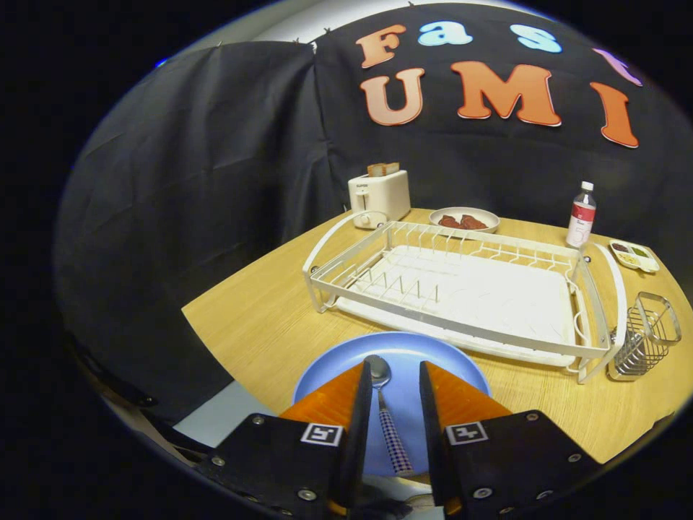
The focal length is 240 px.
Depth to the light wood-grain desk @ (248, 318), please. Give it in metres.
0.393m.

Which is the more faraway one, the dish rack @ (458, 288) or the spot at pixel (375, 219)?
That's the spot at pixel (375, 219).

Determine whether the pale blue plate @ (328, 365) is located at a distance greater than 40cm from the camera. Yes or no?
No.

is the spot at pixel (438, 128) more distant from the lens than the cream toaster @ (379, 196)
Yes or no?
Yes.

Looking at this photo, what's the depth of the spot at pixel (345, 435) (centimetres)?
It's 6.3cm away.

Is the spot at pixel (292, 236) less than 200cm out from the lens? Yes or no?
Yes.

